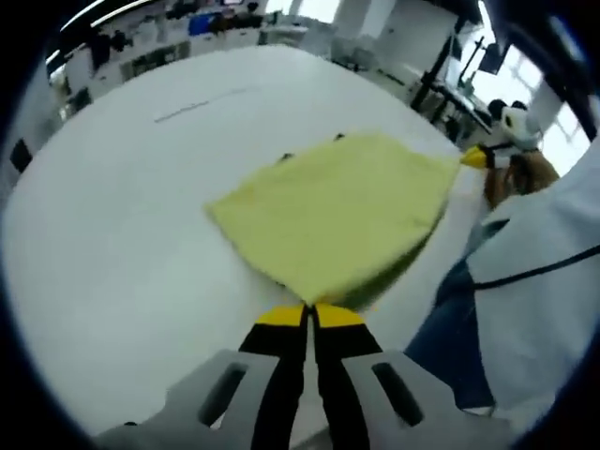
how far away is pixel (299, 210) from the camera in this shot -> 9.0 inches
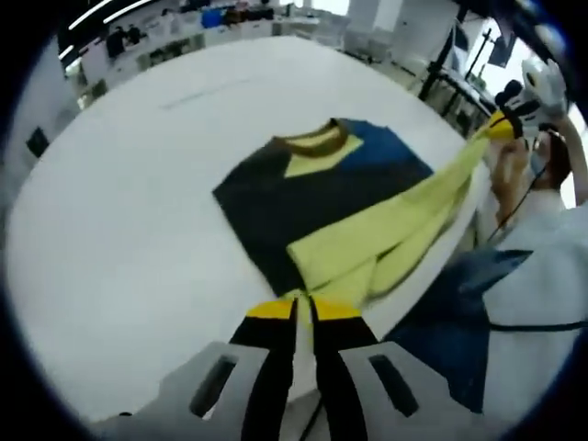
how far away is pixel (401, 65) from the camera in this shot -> 122.5 inches
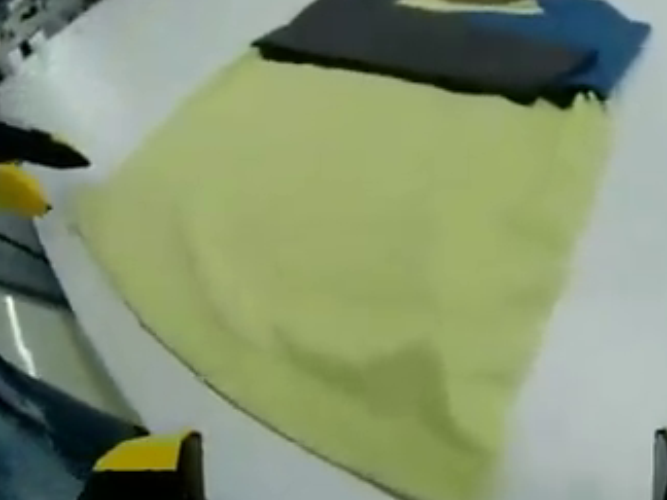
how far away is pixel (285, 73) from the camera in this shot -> 13.9 inches
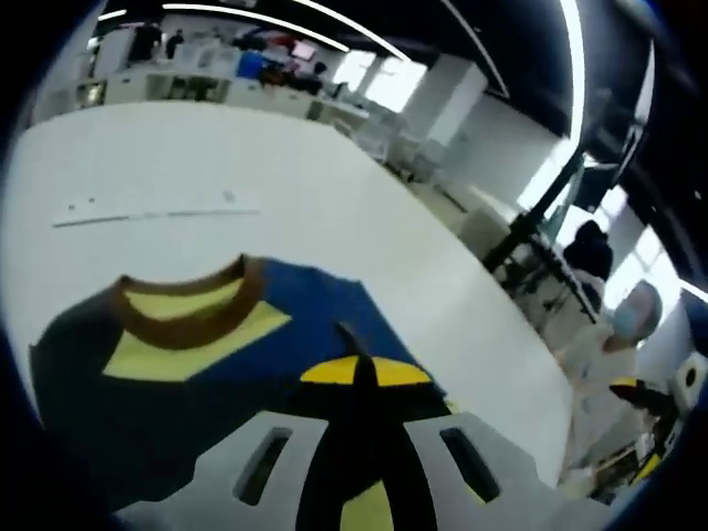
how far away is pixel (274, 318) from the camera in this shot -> 6.8 inches
